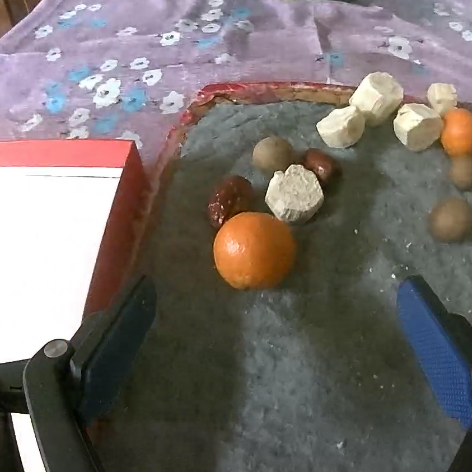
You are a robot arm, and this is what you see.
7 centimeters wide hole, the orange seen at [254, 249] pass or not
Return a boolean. true
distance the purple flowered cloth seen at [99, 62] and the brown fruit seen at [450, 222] 29.7 centimeters
